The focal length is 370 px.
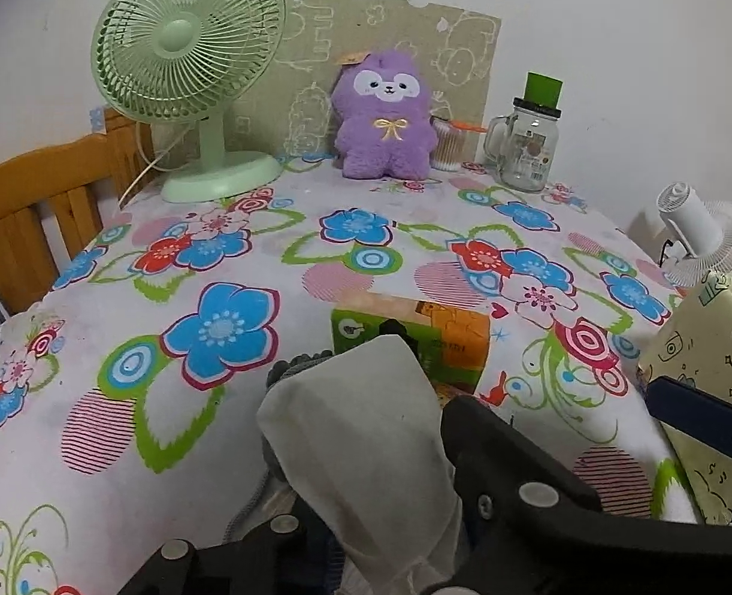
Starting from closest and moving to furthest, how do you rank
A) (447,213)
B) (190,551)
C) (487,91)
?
(190,551) < (447,213) < (487,91)

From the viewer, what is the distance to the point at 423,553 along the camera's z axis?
74 millimetres

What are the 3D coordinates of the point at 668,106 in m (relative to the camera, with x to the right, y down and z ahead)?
(0.641, -0.473, 0.533)

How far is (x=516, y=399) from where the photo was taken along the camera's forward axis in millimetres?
194

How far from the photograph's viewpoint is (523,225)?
39.9cm

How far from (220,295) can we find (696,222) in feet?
2.717

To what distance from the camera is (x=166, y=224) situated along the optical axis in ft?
1.216

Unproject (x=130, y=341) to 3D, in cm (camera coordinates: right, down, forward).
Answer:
(-16.8, 2.3, 22.2)

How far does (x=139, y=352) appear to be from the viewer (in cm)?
21.3

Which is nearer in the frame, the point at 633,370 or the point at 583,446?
the point at 583,446

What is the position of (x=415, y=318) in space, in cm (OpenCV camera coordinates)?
(2.1, 0.9, 15.9)

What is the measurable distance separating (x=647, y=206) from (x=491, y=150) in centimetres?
50.3

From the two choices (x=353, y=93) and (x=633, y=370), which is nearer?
(x=633, y=370)

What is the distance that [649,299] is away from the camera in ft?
0.987

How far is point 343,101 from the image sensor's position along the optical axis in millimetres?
469

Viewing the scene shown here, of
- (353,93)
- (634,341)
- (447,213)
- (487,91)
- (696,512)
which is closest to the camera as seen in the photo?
(696,512)

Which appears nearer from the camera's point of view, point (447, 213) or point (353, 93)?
point (447, 213)

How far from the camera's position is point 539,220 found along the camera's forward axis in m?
0.424

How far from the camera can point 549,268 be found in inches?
12.71

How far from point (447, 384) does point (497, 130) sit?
18.92 inches

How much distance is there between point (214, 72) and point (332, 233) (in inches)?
8.96

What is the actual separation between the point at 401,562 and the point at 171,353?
0.650ft

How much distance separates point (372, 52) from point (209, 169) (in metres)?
0.306
